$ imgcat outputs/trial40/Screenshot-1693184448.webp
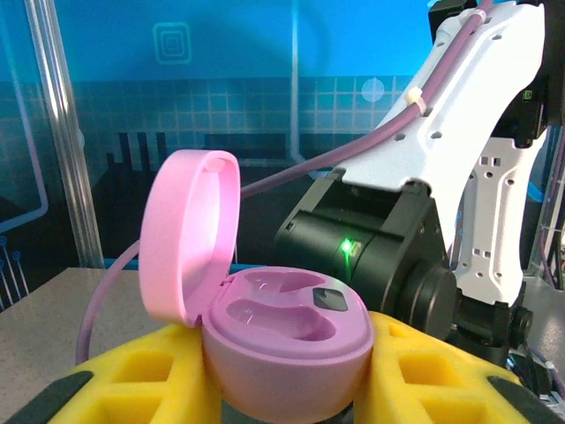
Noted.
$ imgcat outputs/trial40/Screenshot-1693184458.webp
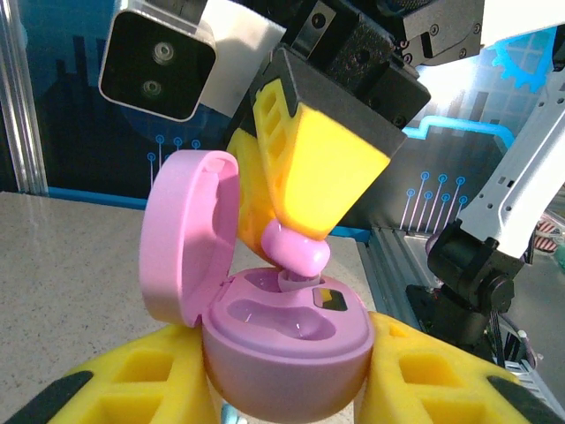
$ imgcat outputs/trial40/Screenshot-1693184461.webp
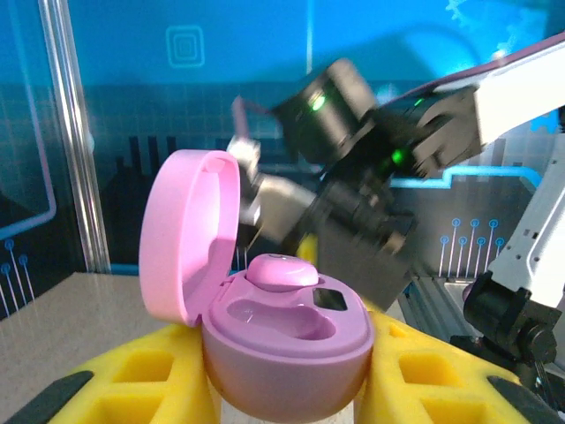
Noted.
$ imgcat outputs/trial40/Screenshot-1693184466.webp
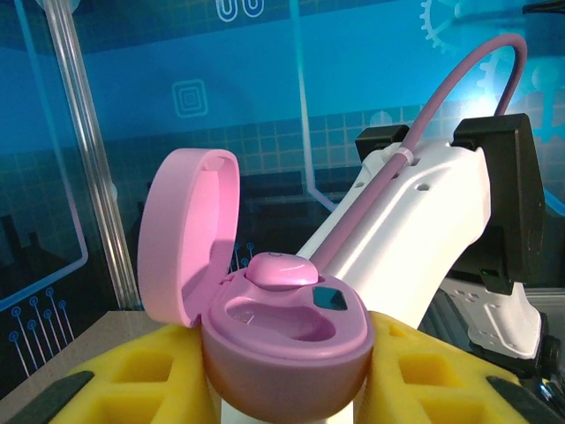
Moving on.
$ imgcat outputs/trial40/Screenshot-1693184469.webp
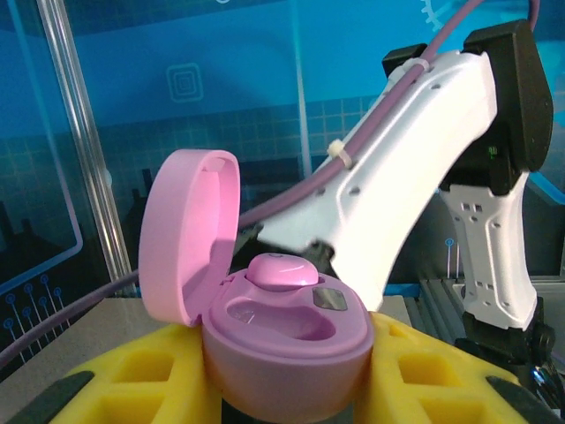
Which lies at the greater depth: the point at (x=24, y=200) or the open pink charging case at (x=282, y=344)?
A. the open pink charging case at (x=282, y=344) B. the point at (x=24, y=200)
B. the point at (x=24, y=200)
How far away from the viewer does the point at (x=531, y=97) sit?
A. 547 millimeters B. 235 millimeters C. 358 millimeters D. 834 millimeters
B. 235 millimeters
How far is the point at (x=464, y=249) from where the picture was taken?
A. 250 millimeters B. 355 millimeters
B. 355 millimeters
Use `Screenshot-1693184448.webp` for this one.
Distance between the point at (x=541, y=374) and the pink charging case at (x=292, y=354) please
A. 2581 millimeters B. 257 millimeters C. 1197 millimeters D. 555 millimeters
D. 555 millimeters
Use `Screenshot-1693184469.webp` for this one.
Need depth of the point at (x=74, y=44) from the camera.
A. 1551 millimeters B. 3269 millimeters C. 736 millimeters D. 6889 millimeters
C. 736 millimeters
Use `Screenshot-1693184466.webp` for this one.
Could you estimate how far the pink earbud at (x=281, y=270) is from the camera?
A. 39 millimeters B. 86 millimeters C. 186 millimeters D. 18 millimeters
B. 86 millimeters
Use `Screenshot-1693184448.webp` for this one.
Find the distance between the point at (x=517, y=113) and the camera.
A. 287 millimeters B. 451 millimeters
A. 287 millimeters
